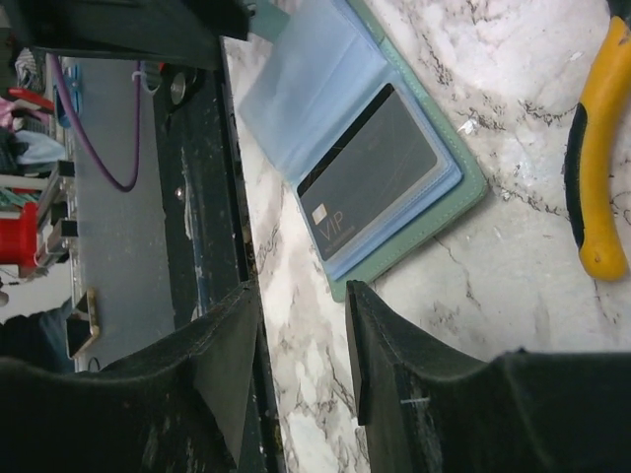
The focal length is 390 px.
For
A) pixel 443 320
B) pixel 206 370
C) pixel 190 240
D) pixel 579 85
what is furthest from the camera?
pixel 190 240

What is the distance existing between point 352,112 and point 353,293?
11.7 centimetres

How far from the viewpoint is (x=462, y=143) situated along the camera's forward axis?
0.556 feet

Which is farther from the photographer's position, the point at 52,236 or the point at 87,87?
the point at 52,236

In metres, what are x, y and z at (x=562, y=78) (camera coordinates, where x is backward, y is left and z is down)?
(-0.143, -0.091, -0.060)

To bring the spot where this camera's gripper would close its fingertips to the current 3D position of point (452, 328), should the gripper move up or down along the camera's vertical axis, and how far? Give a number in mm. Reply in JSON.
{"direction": "down", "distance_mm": 21}

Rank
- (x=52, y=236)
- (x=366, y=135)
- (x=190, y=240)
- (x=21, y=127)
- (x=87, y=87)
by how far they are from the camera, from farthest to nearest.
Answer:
(x=21, y=127) > (x=52, y=236) > (x=87, y=87) > (x=190, y=240) > (x=366, y=135)

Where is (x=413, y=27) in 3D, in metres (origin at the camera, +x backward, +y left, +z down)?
(-0.190, -0.047, -0.105)

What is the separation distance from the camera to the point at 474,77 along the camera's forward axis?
167 mm

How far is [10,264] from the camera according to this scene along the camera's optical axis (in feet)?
2.917

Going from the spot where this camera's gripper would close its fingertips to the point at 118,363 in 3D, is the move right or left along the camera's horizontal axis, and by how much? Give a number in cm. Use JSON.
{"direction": "left", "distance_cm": 3.4}

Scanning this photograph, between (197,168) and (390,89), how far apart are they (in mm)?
224

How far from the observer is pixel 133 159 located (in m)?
0.482

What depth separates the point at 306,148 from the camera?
9.43 inches

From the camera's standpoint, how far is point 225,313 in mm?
109

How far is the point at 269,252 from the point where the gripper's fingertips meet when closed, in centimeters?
13.1

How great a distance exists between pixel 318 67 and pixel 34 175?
78.99 inches

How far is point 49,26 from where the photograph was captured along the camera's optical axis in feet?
0.575

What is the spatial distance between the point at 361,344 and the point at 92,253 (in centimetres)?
64.0

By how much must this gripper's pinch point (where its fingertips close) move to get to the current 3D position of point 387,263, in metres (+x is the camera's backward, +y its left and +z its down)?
(-0.039, -0.039, -0.008)

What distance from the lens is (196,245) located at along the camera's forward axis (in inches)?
13.97

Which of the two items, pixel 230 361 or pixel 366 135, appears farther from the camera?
pixel 366 135

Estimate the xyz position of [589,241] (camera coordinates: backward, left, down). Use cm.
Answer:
(-12.3, -8.7, 0.1)

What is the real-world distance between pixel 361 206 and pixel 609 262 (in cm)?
10.8

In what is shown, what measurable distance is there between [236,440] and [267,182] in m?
0.197

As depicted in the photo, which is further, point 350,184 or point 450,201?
point 350,184

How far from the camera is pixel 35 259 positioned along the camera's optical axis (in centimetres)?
87.2
